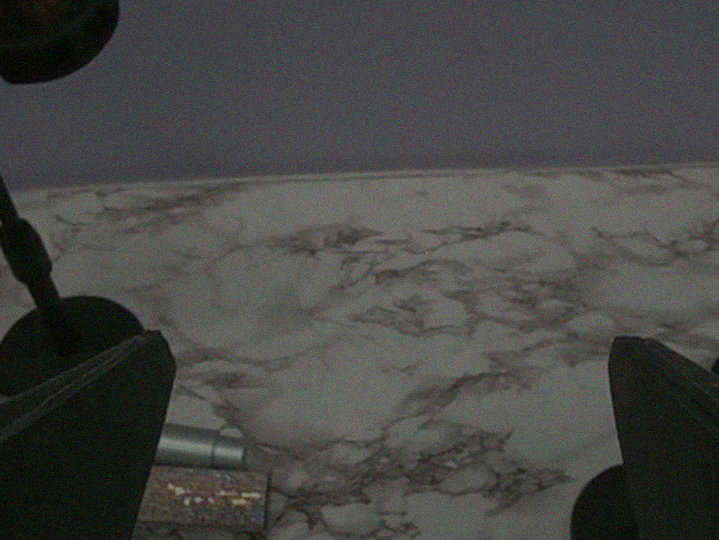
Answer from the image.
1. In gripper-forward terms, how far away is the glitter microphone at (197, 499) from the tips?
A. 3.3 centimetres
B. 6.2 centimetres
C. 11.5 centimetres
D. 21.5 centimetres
C
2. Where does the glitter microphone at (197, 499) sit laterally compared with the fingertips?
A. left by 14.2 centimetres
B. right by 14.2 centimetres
A
